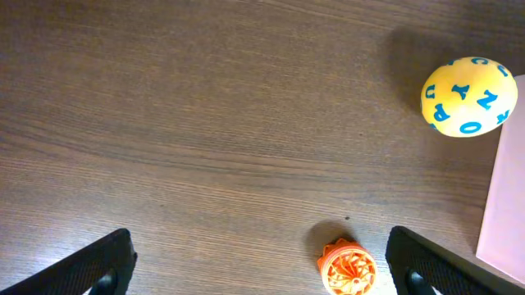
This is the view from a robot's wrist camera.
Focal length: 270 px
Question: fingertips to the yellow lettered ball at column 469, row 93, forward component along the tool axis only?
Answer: 127 mm

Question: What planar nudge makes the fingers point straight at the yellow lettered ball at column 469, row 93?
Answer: 157 mm right, 21 mm up

